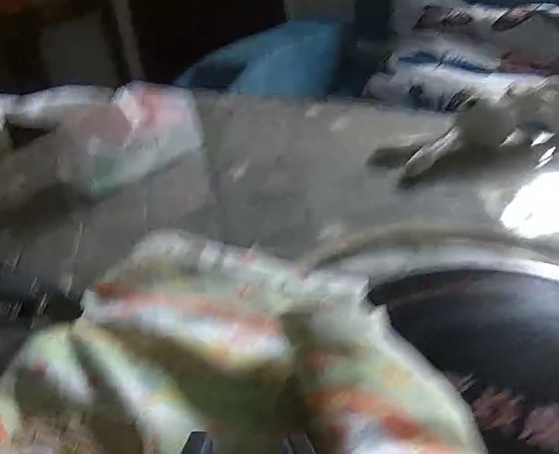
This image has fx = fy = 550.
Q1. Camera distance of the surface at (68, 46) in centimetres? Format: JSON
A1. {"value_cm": 280.9}

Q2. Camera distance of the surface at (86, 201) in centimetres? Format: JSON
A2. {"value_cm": 47.9}

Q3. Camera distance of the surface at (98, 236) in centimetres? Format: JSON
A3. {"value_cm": 41.8}

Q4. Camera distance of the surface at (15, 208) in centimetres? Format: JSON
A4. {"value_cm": 49.5}

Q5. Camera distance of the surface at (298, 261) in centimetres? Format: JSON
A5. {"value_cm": 35.3}

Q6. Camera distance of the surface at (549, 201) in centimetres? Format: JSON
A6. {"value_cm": 38.6}

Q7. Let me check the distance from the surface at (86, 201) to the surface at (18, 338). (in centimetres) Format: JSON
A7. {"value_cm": 18.8}

